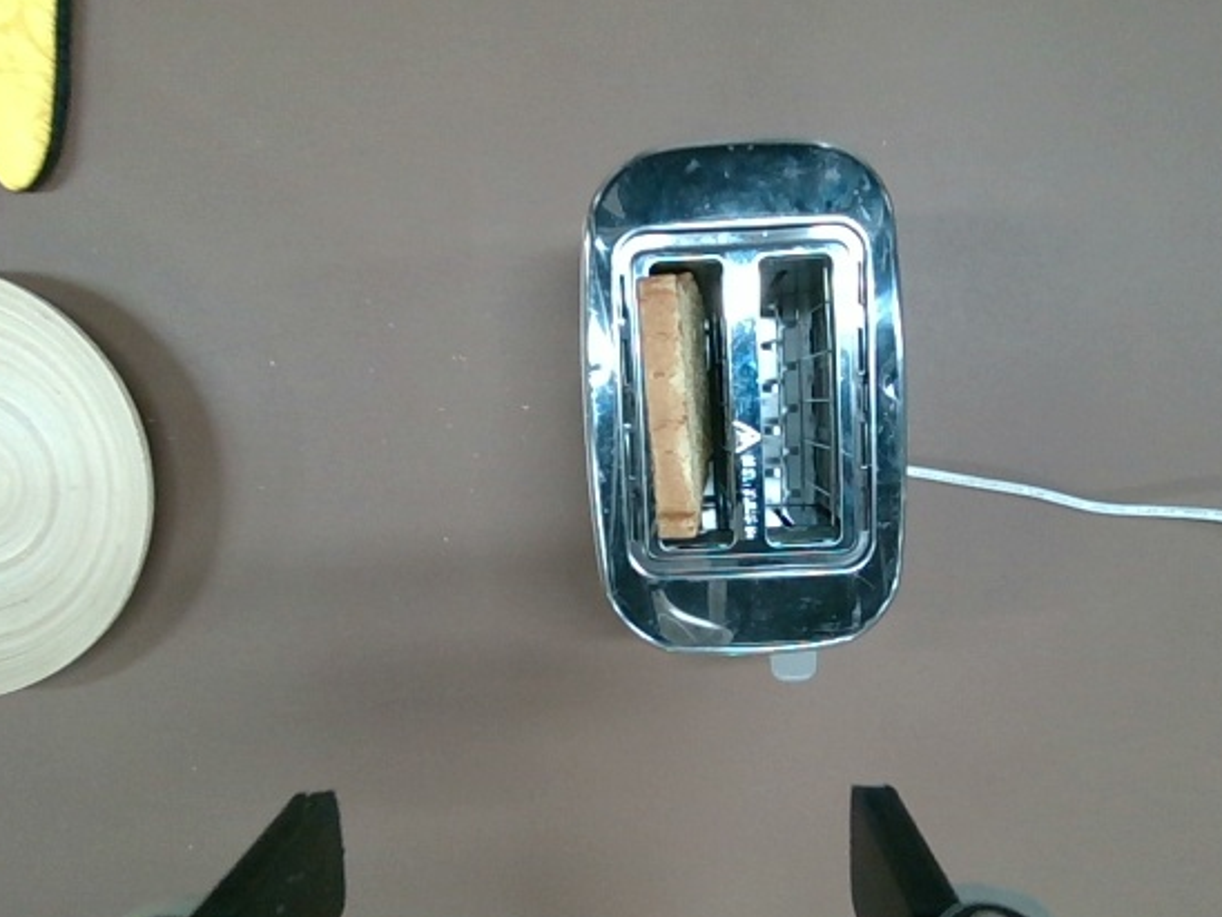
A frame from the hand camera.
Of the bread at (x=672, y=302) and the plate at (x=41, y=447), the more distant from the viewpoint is the plate.
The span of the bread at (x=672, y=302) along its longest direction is 12.7 cm.
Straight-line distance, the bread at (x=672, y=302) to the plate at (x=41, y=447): 46.7 cm.
